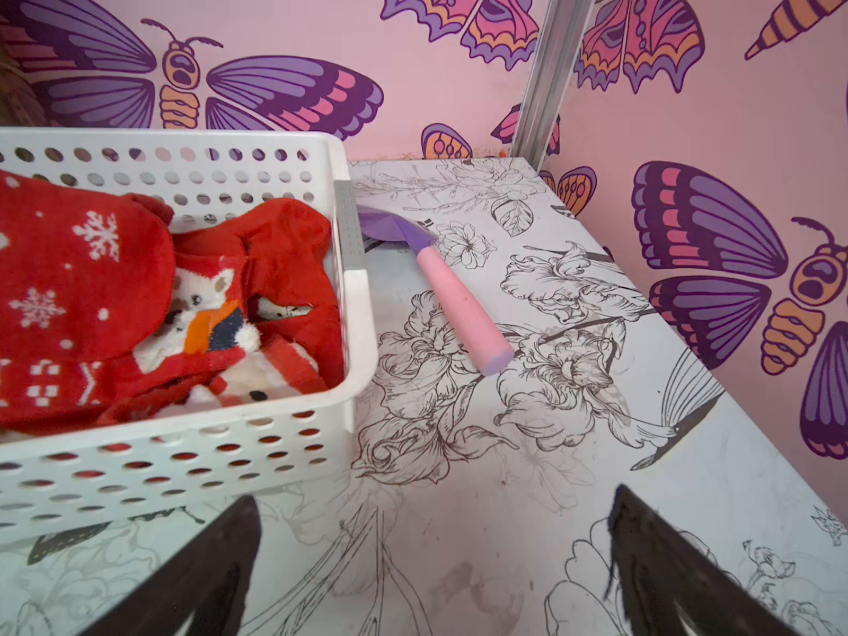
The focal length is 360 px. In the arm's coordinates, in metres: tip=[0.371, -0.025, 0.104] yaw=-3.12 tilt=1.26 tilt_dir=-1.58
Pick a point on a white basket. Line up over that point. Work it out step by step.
White basket: at (14, 491)
Spot straight below the gripper: (415, 592)
Gap right in the picture ~ -0.140 m
Gap up in the picture ~ 0.013 m
Picture right, in the arm's axes = (cos(yaw), sin(yaw)) = (cos(-3.12), sin(-3.12)) = (-1.000, -0.022)
Picture up, in the arm's axes = (-sin(yaw), cos(yaw)) = (0.022, -1.000)
Move = gap right * picture right + gap up * picture up = -0.140 * (-1.000, -0.022) + 0.013 * (0.022, -1.000) = (0.140, -0.010) m
Target = tip + move = (0.371, -0.025) + (0.140, -0.010) = (0.511, -0.035) m
Length of the move = sqrt(0.140**2 + (-0.010)**2) = 0.140 m
Lined up to begin with (within 0.02 m)? 0.140 >= 0.02, so no
